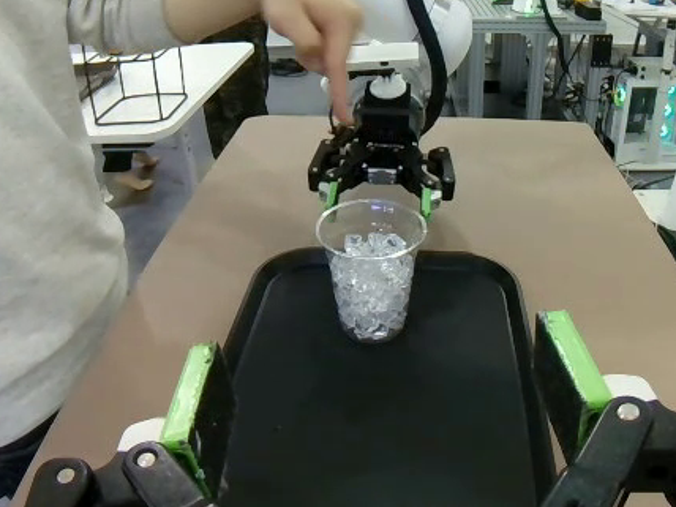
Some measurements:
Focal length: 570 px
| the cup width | 7.3 cm. |
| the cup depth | 44.9 cm. |
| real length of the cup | 12.1 cm. |
